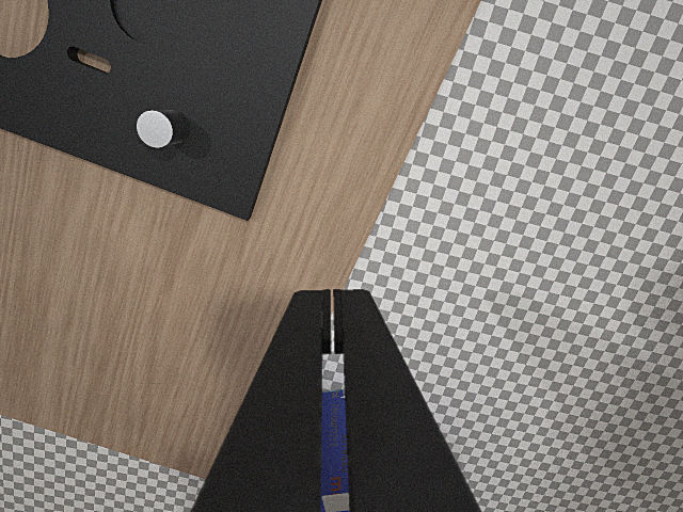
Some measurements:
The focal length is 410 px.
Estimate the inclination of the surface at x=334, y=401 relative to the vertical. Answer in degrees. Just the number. 0
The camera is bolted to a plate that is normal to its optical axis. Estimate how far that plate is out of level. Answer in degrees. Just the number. 20
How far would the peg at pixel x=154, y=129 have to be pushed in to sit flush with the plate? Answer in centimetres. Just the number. 2.5
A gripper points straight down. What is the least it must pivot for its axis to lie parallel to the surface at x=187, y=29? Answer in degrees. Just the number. 90
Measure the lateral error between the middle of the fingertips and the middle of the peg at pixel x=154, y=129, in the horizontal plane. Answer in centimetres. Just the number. 9.7
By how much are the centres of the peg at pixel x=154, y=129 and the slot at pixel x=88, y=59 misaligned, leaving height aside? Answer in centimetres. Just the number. 5.2
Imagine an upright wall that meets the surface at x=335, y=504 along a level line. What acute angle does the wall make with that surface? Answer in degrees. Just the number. 90
